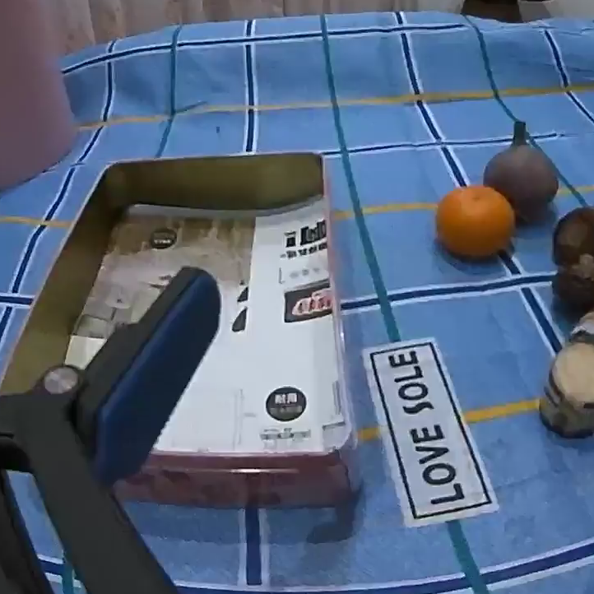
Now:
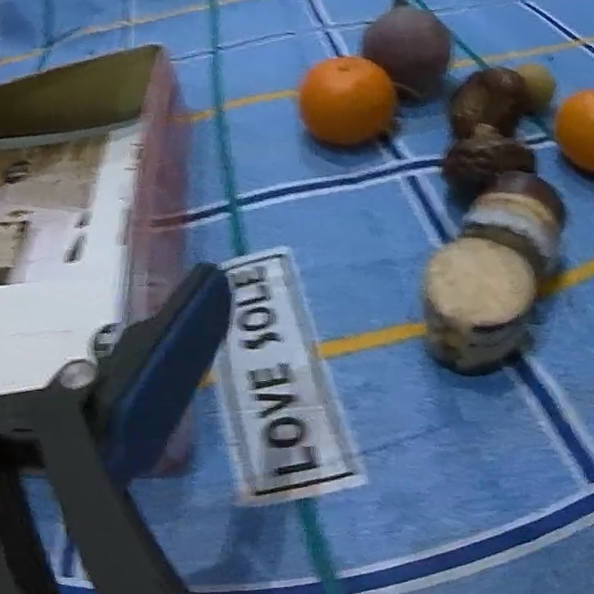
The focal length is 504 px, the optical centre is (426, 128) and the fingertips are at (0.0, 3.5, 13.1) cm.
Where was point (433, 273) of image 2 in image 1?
[557, 367]
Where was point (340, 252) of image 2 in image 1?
[472, 344]
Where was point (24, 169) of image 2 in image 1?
[169, 237]
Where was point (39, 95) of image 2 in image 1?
[192, 176]
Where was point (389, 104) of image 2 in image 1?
[509, 228]
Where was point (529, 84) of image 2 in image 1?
out of view
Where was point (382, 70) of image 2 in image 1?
[506, 201]
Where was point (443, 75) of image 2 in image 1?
[548, 205]
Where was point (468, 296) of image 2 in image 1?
[581, 384]
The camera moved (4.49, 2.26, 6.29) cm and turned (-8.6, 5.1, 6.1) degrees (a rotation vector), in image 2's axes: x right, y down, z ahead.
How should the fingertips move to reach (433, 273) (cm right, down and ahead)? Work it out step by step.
Same point in image 1: (557, 367)
Lens distortion: too large to triangulate
Estimated depth ≈ 14.5 cm
Right of the camera = (x - centre x) · depth / focal length = (433 - 426) · 14.5 / 504 = 0.2 cm
Down from the camera = (y - centre y) · depth / focal length = (273 - 128) · 14.5 / 504 = 4.2 cm
Offset = (right, down, depth) - fingertips = (0.2, 4.2, 14.5) - (0.0, 3.5, 13.1) = (0.2, 0.7, 1.4) cm
Would closing now pinch that exact spot? maybe
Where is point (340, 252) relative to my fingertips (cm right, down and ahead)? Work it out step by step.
Same point in image 1: (472, 344)
Lens distortion: too large to triangulate
Estimated depth ≈ 18.6 cm
Right of the camera ≈ -3.3 cm
Down from the camera ≈ 4.7 cm
Offset = (right, down, depth) - fingertips = (-3.3, 4.7, 18.6) - (0.0, 3.5, 13.1) = (-3.3, 1.2, 5.5) cm
Would closing now pinch that exact spot? no
